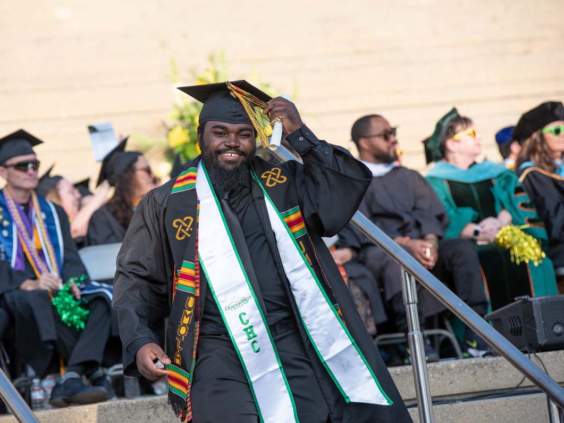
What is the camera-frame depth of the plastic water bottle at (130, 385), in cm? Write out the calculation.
Edges: (132, 376), (132, 398)
Actual size across the line of sight ≈ 14.7 cm
Size in the image = 398 - 376 = 22 px
Focal length ≈ 1670 px
Depth = focal length · actual size / size in the image = 1670 · 14.7 / 22 = 1115.9 cm
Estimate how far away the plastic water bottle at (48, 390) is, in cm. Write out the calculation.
Edges: (49, 375), (49, 409)
Actual size across the line of sight ≈ 22.0 cm
Size in the image = 409 - 375 = 34 px
Depth = focal length · actual size / size in the image = 1670 · 22.0 / 34 = 1080.6 cm
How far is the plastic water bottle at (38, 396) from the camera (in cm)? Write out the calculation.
Edges: (37, 378), (37, 410)
Actual size across the line of sight ≈ 21.0 cm
Size in the image = 410 - 378 = 32 px
Depth = focal length · actual size / size in the image = 1670 · 21.0 / 32 = 1095.9 cm
